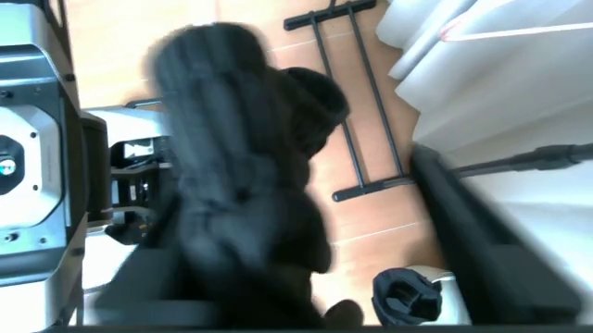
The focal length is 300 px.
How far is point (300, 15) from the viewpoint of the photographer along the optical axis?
1189 millimetres

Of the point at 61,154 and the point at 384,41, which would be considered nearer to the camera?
the point at 61,154

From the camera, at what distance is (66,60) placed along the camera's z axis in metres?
0.372

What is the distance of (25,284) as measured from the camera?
311 millimetres

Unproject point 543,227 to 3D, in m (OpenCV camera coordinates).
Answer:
(0.624, 0.145, 0.747)

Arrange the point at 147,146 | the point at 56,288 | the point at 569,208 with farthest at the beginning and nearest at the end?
1. the point at 147,146
2. the point at 569,208
3. the point at 56,288

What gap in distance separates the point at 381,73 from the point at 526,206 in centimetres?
67.4

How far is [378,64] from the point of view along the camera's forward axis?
1.177 m

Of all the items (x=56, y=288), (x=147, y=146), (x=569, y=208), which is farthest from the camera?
(x=147, y=146)

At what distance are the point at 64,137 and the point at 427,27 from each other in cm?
97.4

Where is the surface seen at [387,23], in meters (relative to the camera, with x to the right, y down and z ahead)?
(0.337, -0.533, 1.085)

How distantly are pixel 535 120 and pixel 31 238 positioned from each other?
925 millimetres

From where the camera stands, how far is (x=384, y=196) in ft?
3.750

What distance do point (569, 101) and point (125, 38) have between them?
1.400 m

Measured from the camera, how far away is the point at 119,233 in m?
0.960

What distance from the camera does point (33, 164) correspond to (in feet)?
1.083

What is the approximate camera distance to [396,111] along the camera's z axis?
3.815 feet

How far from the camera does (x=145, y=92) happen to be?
3.831 feet

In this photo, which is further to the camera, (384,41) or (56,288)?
(384,41)

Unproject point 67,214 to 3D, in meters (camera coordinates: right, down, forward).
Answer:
(-0.265, 0.052, 0.344)

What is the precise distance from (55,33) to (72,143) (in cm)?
13.5

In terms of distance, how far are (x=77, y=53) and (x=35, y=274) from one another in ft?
3.890

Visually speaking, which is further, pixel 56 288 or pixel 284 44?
pixel 284 44
